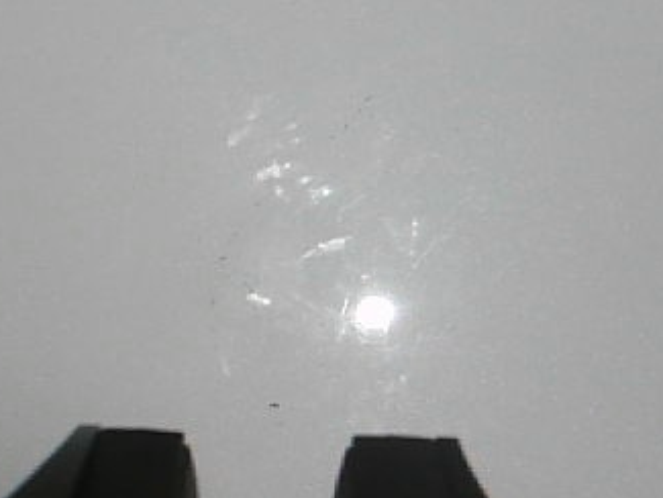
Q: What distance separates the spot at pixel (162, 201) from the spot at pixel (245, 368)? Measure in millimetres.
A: 93mm
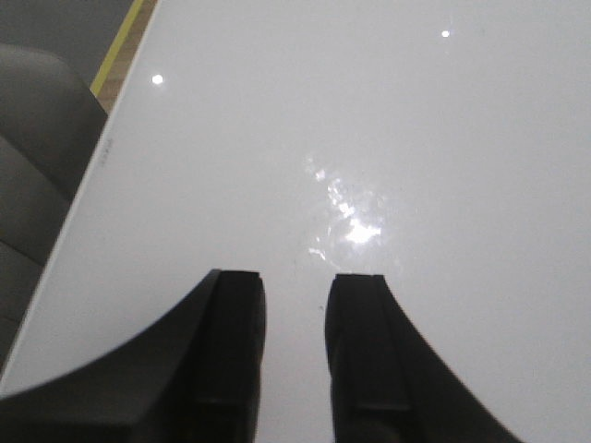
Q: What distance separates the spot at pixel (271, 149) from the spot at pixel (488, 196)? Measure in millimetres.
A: 226mm
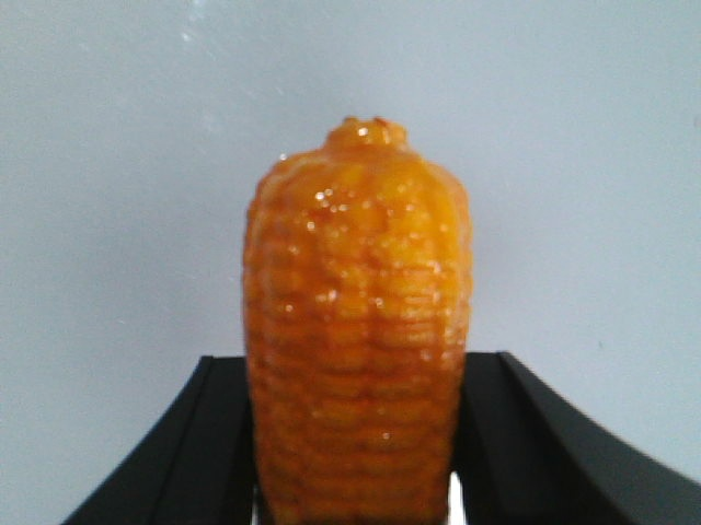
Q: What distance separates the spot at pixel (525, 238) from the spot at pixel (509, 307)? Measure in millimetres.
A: 26mm
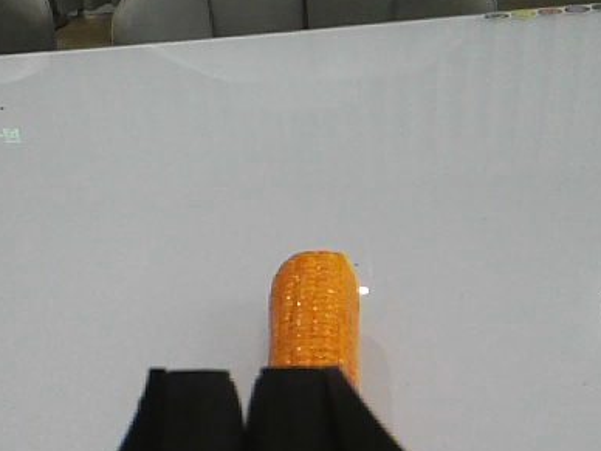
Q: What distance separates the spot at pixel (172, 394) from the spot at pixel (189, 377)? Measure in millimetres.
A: 5mm
